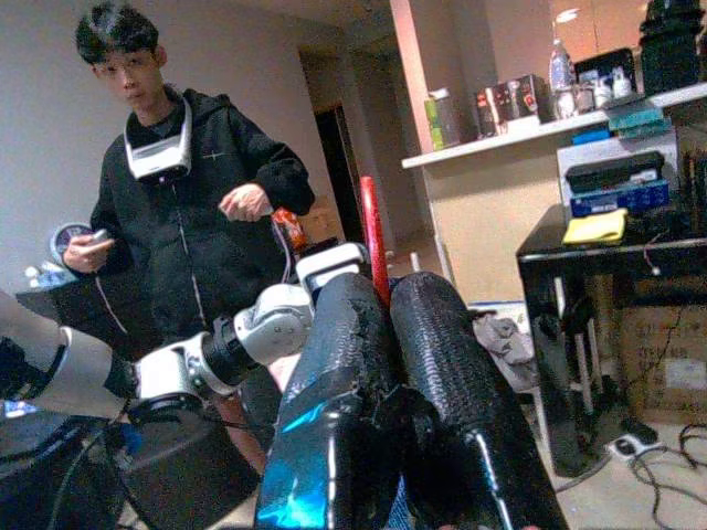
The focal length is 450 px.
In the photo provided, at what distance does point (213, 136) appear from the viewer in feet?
3.712

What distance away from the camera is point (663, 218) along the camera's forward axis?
1.052 metres

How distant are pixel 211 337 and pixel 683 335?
134.2cm

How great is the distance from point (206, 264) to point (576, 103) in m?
1.346

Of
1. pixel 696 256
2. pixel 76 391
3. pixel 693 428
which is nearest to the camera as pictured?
pixel 76 391

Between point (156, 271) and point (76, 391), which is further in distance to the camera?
point (156, 271)

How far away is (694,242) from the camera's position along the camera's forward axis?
95.1 cm

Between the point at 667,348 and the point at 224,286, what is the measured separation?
4.089 ft

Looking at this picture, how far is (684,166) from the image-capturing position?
1.352 m

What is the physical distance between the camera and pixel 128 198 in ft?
3.725

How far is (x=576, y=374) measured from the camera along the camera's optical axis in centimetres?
129.1

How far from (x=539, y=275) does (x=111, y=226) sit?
3.762 ft

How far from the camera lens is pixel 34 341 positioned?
339 mm

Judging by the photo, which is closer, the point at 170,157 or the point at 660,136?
the point at 170,157

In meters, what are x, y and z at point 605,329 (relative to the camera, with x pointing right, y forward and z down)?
(0.788, 1.383, 0.214)

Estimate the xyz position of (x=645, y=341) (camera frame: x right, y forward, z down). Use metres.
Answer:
(0.857, 1.300, 0.237)

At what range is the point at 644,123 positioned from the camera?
52.39 inches

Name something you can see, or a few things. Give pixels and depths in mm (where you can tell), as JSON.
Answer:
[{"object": "black hoodie", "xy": [189, 221], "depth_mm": 1114}, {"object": "red stem", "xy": [376, 236]}]
